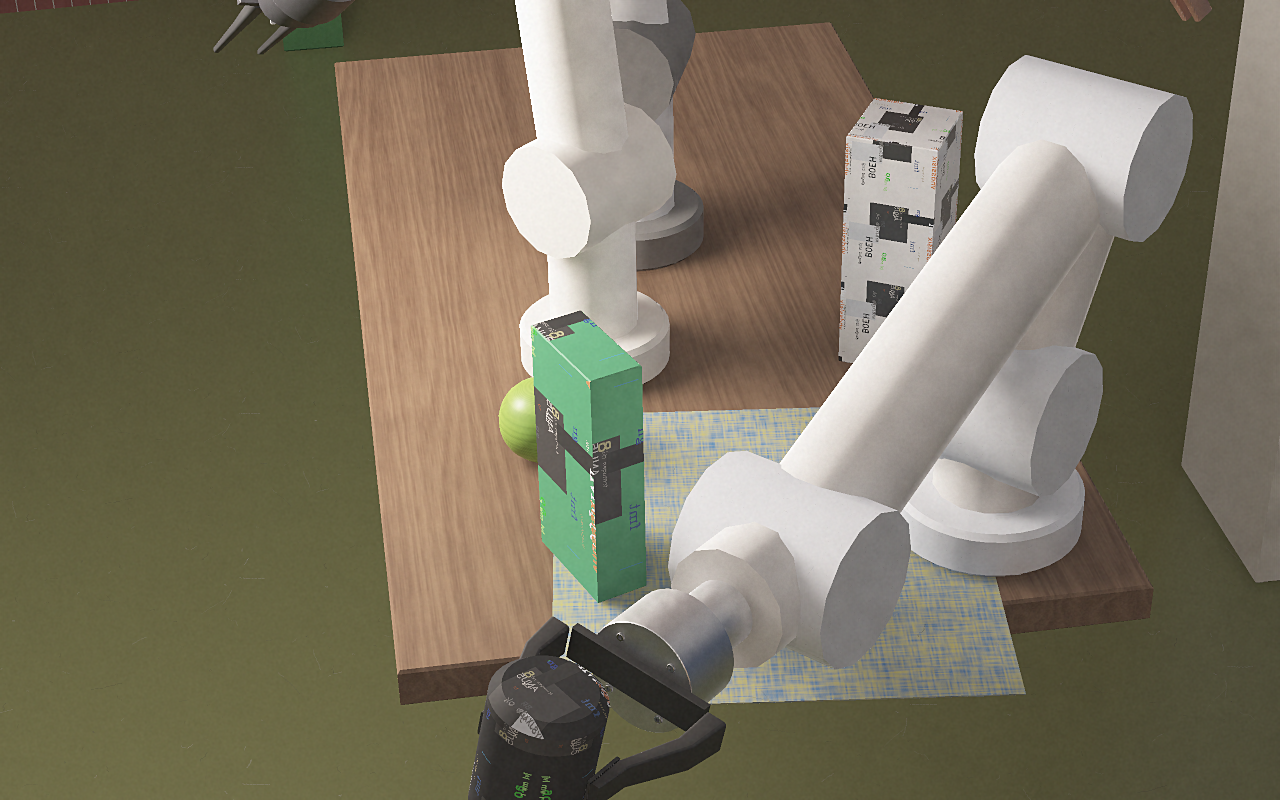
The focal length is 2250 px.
Of the spot at pixel (x=691, y=539) and the box seen at (x=893, y=209), the more distant from the viewpoint is the box seen at (x=893, y=209).
The distance separating the spot at pixel (x=691, y=539) and the spot at pixel (x=925, y=785) is roughly 1.3 metres.
In the depth comparison of the spot at pixel (x=1102, y=739) and the spot at pixel (x=657, y=625), the closer one is the spot at pixel (x=657, y=625).
The segment joining the spot at pixel (x=1013, y=45) and the box seen at (x=893, y=209) has a length of 2.7 metres.
In this image, the depth of the spot at pixel (x=1013, y=45) is roughly 4.3 metres.
Looking at the spot at pixel (x=925, y=785) and the spot at pixel (x=631, y=488), the camera sits closer to the spot at pixel (x=631, y=488).
